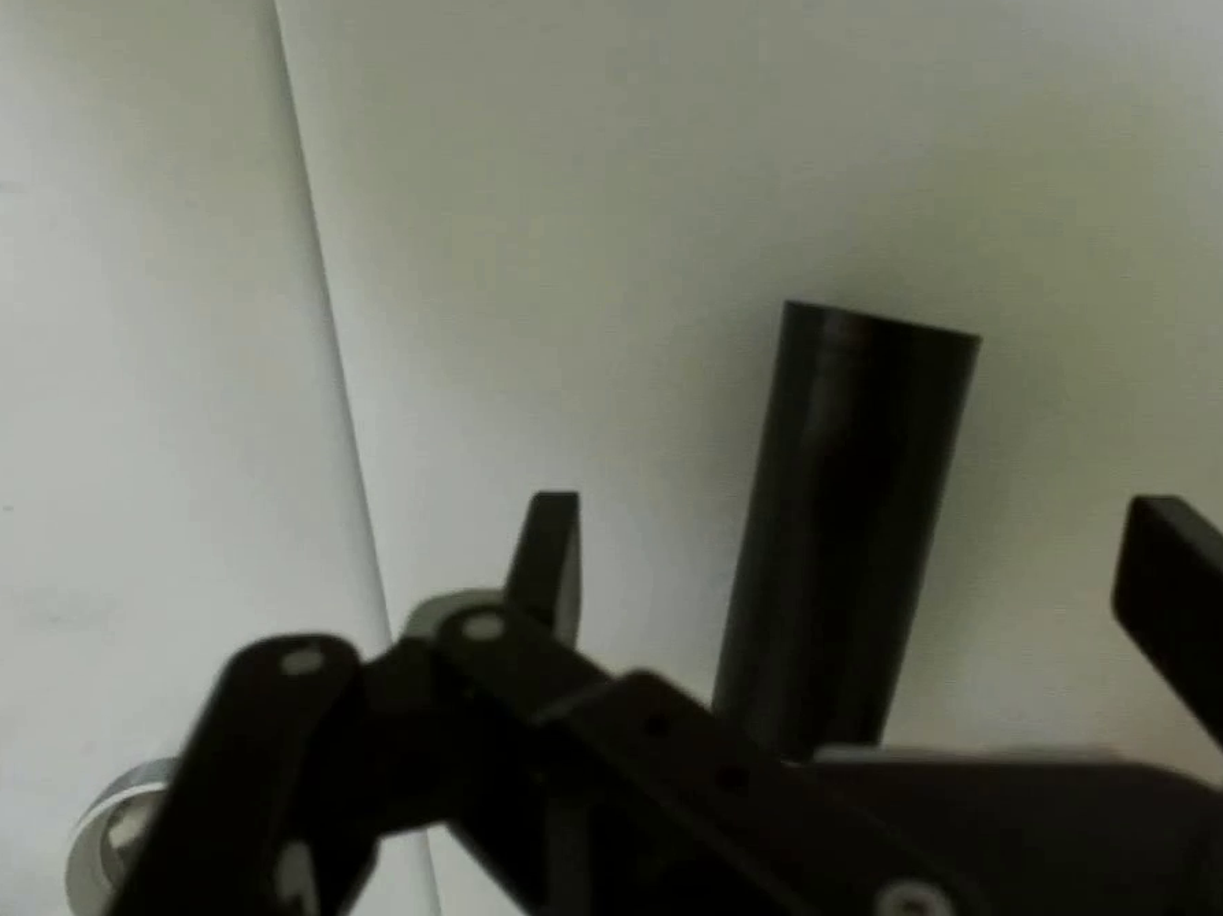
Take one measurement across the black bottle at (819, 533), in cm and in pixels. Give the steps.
Actual span ≈ 3.9 cm
Opposite edges: (747, 519), (926, 555)
Span in pixels = √((926 − 747)² + (555 − 519)²) = 183 px
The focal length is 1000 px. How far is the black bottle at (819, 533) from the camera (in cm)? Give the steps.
Distance from the camera = focal length × actual span / span in pixels = 1000 × 3.9 / 183 = 21.3 cm
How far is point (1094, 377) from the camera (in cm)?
25.4
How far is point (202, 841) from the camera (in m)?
0.083
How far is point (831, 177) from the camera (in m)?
0.236
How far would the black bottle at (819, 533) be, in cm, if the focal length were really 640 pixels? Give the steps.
Distance from the camera = focal length × actual span / span in pixels = 640 × 3.9 / 183 = 13.6 cm
